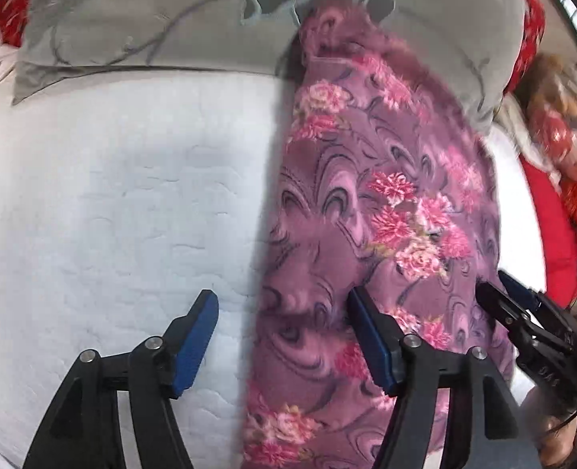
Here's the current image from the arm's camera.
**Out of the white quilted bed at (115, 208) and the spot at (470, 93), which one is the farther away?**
spot at (470, 93)

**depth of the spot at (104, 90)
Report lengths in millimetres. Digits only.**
145

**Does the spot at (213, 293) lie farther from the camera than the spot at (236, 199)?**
No.

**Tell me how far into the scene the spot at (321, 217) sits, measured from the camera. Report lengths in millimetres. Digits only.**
123

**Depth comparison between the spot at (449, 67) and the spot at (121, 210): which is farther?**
spot at (449, 67)

